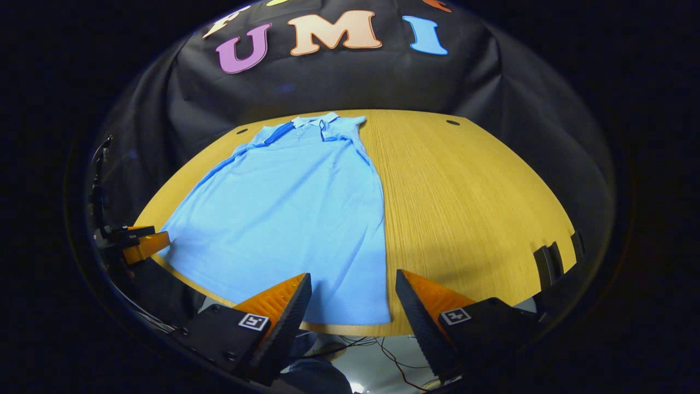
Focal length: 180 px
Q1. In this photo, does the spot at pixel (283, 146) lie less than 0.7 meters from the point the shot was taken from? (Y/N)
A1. Y

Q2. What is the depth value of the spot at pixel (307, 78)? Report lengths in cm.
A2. About 51.5 centimeters.

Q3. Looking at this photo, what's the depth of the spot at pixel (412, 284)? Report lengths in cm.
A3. Close to 11.3 centimeters.

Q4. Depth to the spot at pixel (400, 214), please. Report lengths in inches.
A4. 8.2 inches.

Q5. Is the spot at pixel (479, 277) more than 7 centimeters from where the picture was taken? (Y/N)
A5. Y

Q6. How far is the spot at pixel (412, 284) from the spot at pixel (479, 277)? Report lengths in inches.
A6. Straight line: 3.8 inches.

